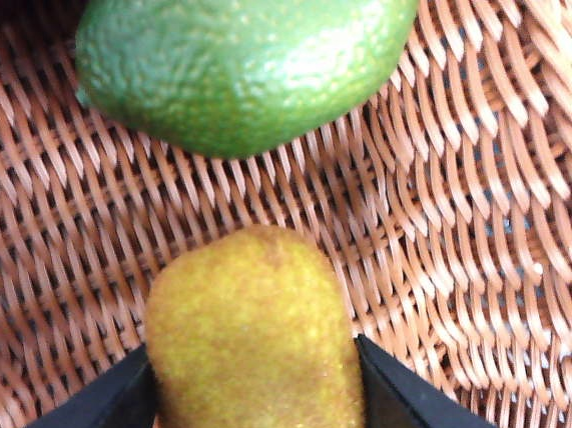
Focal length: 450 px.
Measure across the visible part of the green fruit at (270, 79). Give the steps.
True span: about 7.3 cm
Edge pixels: (78, 79), (387, 79)
Span in pixels = 387 - 78 = 309 px
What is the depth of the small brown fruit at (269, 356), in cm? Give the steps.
True span: about 4.7 cm
Edge pixels: (155, 371), (354, 345)
Span in pixels = sqrt((354 - 155)^2 + (371 - 345)^2) = 201 px
Distance from the camera = focal length * true span / span in pixels = 450 * 4.7 / 201 = 10.5 cm
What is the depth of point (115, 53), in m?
0.10
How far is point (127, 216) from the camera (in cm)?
14.2
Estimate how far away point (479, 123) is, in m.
0.12
